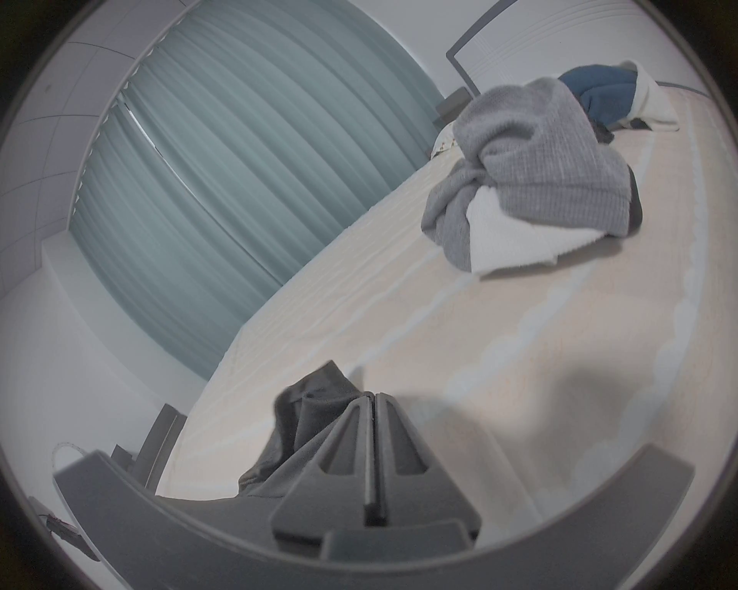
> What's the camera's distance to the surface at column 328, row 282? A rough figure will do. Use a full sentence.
Judging by eye, the surface at column 328, row 282 is 45 centimeters from the camera.
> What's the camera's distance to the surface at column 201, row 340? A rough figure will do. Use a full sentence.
Judging by eye, the surface at column 201, row 340 is 156 centimeters from the camera.
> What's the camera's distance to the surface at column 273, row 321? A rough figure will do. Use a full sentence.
Judging by eye, the surface at column 273, row 321 is 59 centimeters from the camera.
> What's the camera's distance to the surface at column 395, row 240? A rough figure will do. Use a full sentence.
Judging by eye, the surface at column 395, row 240 is 36 centimeters from the camera.
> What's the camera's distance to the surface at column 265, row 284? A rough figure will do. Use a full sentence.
Judging by eye, the surface at column 265, row 284 is 137 centimeters from the camera.
